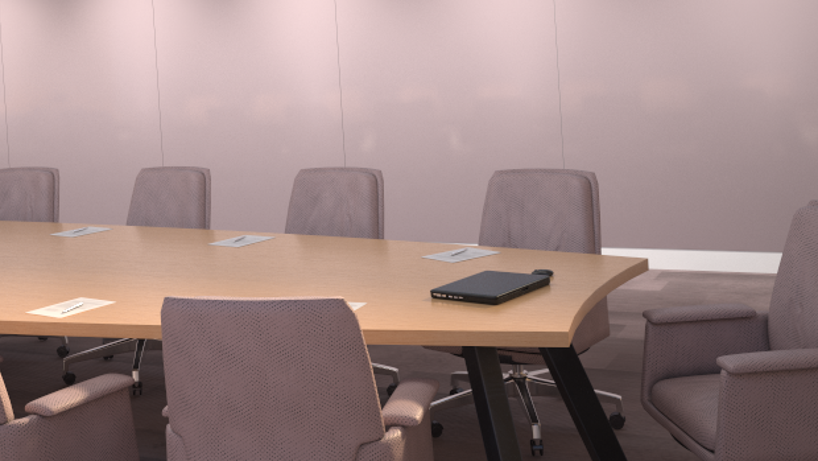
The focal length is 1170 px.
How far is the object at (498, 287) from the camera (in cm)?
352.2
